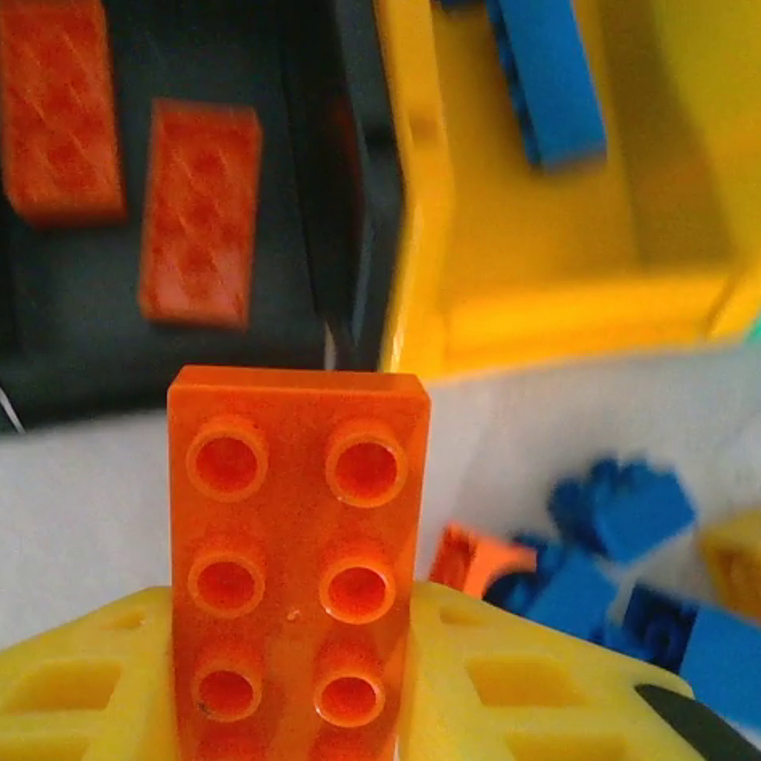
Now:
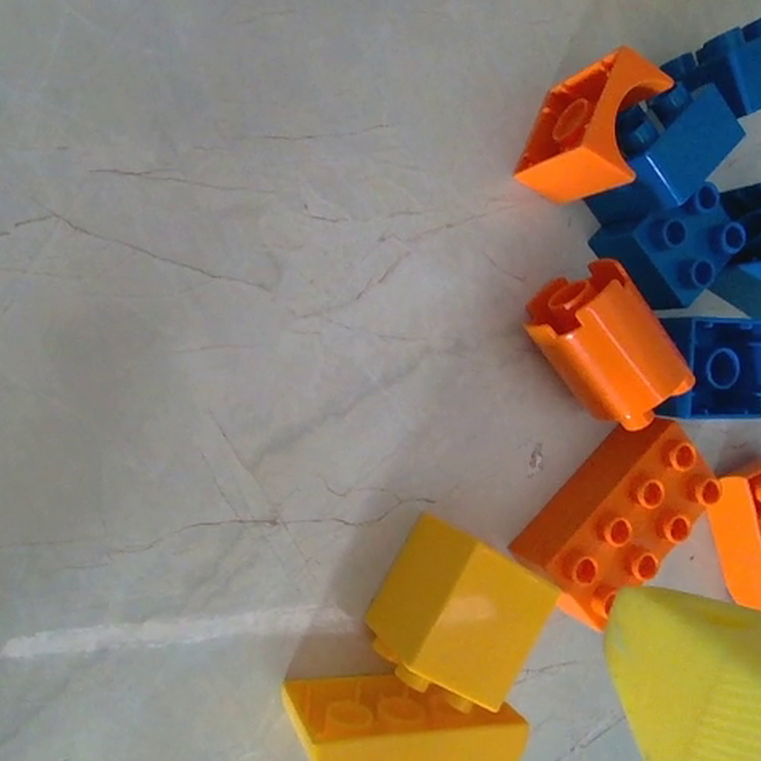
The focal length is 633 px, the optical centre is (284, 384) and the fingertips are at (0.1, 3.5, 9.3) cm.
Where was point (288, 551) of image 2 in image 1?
out of view
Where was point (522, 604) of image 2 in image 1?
out of view
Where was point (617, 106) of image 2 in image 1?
[484, 581]
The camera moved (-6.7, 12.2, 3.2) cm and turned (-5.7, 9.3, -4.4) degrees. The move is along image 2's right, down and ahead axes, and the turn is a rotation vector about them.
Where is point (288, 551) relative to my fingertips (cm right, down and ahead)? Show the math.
Match in image 1: out of view, so can't triangulate
Depth ≈ 18.5 cm
Right of the camera = (x − centre x) × depth ÷ focal length = (288 − 284) × 18.5 ÷ 633 = 0.1 cm
Down from the camera = (y − centre y) × depth ÷ focal length = (551 − 384) × 18.5 ÷ 633 = 4.9 cm
From the fingertips = (right, down, depth) − fingertips = (0.1, 4.9, 18.5) − (0.1, 3.5, 9.3) = (0.0, 1.4, 9.2) cm
Is that point where the fingertips would close? no
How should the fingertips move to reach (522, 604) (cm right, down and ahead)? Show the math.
Match in image 1: out of view, so can't triangulate
Depth ≈ 16.9 cm
Right of the camera = (x − centre x) × depth ÷ focal length = (522 − 284) × 16.9 ÷ 633 = 6.4 cm
Down from the camera = (y − centre y) × depth ÷ focal length = (604 − 384) × 16.9 ÷ 633 = 5.9 cm
From the fingertips = (right, down, depth) − fingertips = (6.4, 5.9, 16.9) − (0.1, 3.5, 9.3) = (6.3, 2.4, 7.6) cm
Is that point where the fingertips would close? no
